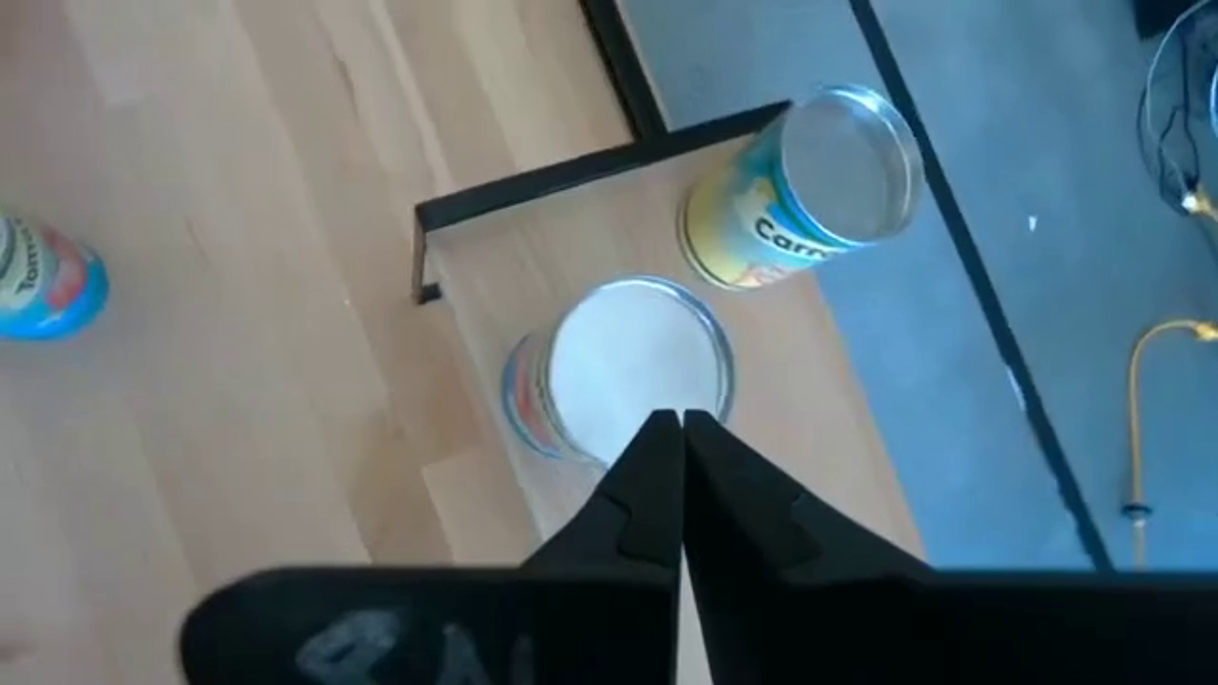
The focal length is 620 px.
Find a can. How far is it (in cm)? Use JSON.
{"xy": [813, 193], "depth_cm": 24.2}
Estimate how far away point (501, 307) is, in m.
0.295
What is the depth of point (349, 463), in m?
0.400
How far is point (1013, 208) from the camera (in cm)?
180.9
